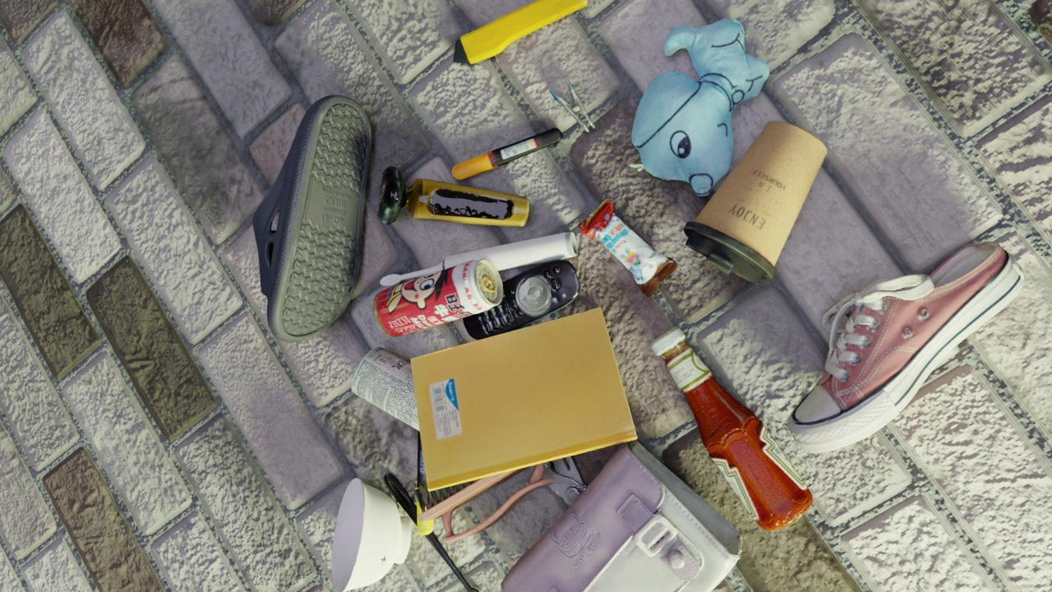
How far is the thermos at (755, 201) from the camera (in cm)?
69.3
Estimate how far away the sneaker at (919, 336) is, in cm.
65.6
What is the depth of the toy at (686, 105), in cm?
72.4
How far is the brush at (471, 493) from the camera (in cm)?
77.4
